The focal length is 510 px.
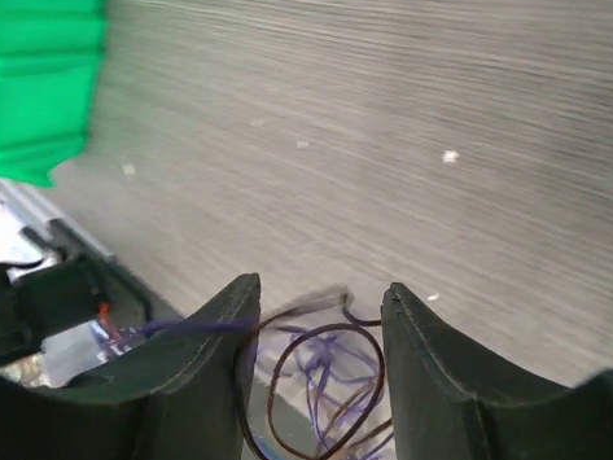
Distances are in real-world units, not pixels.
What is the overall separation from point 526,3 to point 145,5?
236mm

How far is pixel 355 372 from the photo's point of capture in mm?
266

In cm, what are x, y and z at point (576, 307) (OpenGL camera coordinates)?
(9.3, -2.7, -17.1)

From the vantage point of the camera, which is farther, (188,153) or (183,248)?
(183,248)

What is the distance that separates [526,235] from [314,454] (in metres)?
0.213

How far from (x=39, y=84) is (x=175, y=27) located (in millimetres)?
123

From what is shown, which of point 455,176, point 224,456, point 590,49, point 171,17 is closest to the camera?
point 224,456

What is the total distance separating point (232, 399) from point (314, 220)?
0.511 feet

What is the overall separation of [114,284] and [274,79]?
11.22 inches

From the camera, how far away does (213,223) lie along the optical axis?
325 millimetres

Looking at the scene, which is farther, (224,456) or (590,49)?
(590,49)

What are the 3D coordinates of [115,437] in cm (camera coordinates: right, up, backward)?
(-1.9, -2.0, -5.0)

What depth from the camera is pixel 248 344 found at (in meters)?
0.125

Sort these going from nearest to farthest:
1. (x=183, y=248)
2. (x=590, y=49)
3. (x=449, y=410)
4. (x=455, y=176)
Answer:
(x=449, y=410) < (x=590, y=49) < (x=455, y=176) < (x=183, y=248)

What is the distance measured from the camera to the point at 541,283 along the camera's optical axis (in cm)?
17.8

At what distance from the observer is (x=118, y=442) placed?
0.052 m

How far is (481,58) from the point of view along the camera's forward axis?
0.557 ft

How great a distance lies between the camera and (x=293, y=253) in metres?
0.275

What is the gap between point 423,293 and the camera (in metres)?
0.218

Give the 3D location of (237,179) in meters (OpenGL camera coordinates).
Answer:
(-0.039, 0.029, -0.293)

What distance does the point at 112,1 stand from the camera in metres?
0.336

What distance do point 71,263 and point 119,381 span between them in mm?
444

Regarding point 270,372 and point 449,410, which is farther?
point 270,372
